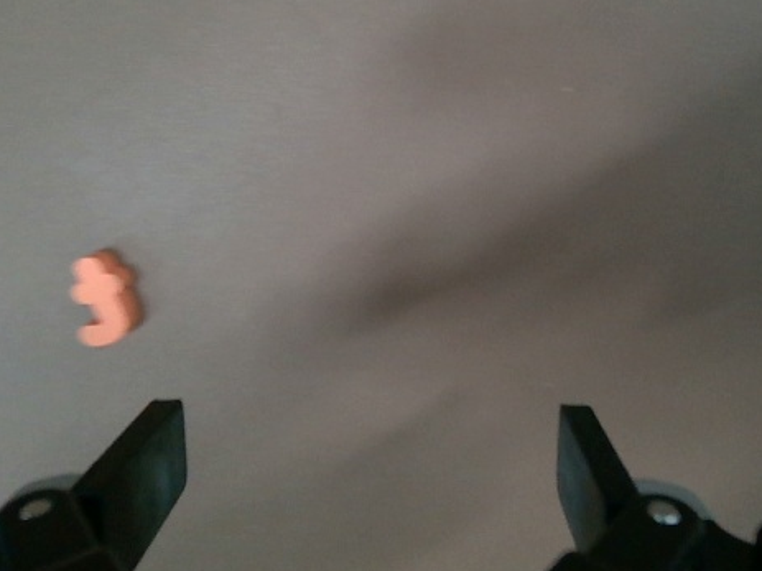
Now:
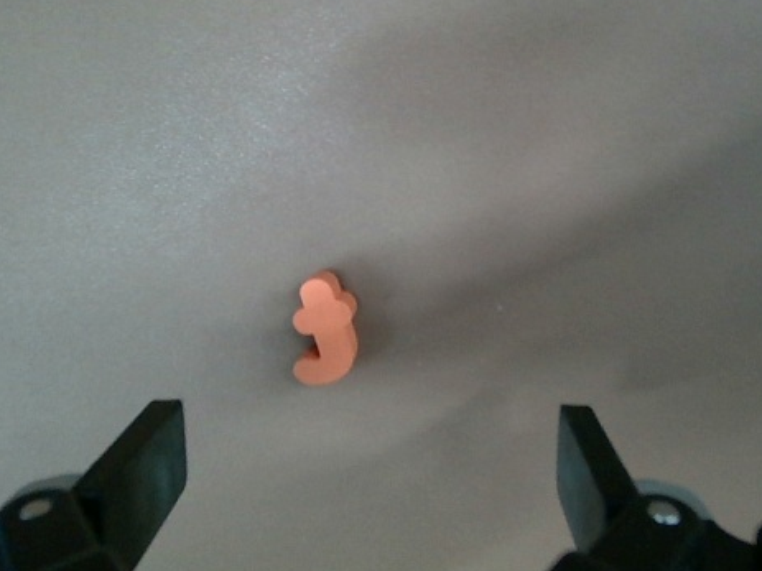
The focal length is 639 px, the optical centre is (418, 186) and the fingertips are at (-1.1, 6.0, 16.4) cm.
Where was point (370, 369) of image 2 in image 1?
[149, 331]
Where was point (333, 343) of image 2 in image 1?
[111, 310]
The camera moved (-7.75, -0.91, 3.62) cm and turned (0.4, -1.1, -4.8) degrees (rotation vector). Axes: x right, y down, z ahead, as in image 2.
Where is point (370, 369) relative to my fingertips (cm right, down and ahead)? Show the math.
Match in image 1: (149, 331)
Lens distortion: small
Corrected for the turn = (149, 331) rotated by (-0.4, 1.1, 4.8) degrees = (152, 312)
Parallax in x = 152 - 370 = -218 px
Pixels from centre = 152 - 418 = -266 px
Depth = (focal length · move right - pixels from centre · move ahead) / parallax = (639 · (-7.75) - (-266) · 3.62) / (-218) = (-4952.25 - (-962.92)) / (-218) = -3989.33 / (-218) = 18.3 cm
Right of the camera = (x - centre x) · depth / focal length = (370 - 418) · 18.3 / 639 = -1.4 cm
Down from the camera = (y - centre y) · depth / focal length = (369 - 186) · 18.3 / 639 = 5.2 cm
From the fingertips = (right, down, depth) - fingertips = (-1.4, 5.2, 18.3) - (-1.1, 6.0, 16.4) = (-0.3, -0.8, 1.9) cm
Between the fingers? no
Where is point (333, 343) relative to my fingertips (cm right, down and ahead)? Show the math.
Match in image 1: (111, 310)
Lens distortion: small
Corrected for the turn = (111, 310) rotated by (-0.4, 1.1, 4.8) degrees = (116, 288)
Parallax in x = 116 - 333 = -217 px
Pixels from centre = 116 - 418 = -302 px
Depth = (focal length · move right - pixels from centre · move ahead) / parallax = (639 · (-7.75) - (-302) · 3.62) / (-217) = (-4952.25 - (-1093.24)) / (-217) = -3859.01 / (-217) = 17.8 cm
Right of the camera = (x - centre x) · depth / focal length = (333 - 418) · 17.8 / 639 = -2.4 cm
Down from the camera = (y - centre y) · depth / focal length = (343 - 186) · 17.8 / 639 = 4.4 cm
From the fingertips = (right, down, depth) - fingertips = (-2.4, 4.4, 17.8) - (-1.1, 6.0, 16.4) = (-1.3, -1.6, 1.4) cm
Between the fingers? no
